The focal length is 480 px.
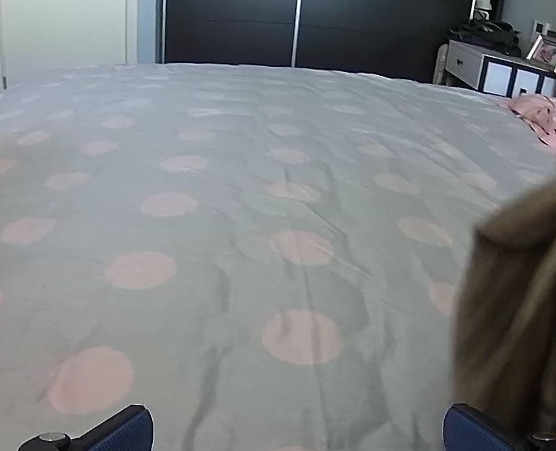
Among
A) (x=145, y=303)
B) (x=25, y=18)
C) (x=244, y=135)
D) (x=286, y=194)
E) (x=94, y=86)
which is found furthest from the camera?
(x=25, y=18)

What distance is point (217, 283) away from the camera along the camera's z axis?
0.460 m

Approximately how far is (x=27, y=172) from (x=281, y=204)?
1.331 ft

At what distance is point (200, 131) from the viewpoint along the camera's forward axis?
878 millimetres

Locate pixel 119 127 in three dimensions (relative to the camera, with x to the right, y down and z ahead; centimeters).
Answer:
(-30.3, -19.4, 88.2)

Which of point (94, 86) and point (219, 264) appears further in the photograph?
point (94, 86)

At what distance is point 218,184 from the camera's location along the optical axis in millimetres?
663

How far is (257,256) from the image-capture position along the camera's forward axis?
0.508 m

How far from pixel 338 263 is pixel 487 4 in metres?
2.276

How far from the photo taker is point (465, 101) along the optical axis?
1381 mm

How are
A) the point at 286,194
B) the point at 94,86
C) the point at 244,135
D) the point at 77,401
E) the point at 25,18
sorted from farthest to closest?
the point at 25,18
the point at 94,86
the point at 244,135
the point at 286,194
the point at 77,401

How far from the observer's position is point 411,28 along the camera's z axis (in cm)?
223.8

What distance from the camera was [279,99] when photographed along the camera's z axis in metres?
1.121

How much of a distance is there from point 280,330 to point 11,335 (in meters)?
0.240

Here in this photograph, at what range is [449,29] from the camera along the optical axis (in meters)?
2.214

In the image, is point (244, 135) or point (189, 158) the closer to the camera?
point (189, 158)

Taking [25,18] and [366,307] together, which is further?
[25,18]

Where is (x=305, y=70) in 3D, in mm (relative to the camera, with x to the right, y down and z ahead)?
(83, -505, 1501)

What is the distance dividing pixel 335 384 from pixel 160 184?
41.0cm

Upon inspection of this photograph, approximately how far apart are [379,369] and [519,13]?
231.7 centimetres

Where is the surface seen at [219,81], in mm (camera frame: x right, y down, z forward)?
(-160, -401, 1281)

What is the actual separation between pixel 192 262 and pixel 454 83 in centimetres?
184.3

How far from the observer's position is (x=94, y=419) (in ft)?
0.993
